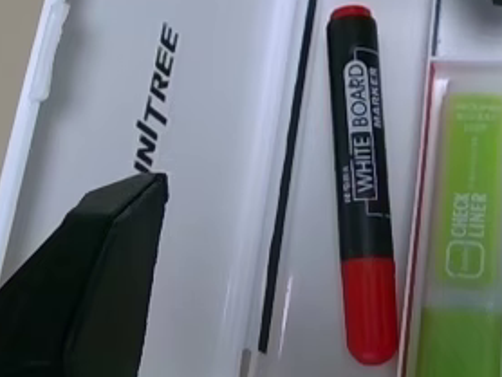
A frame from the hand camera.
**Looking at the picture, what's the actual width of the red marker in cm? Leave out the unit.**
1.7

**What size is the red marker along its longest edge in cm? Leave out the unit.**
12.5

**How far from the lime-green highlighter is the red marker in cm? Leave out the unit.**
3.9

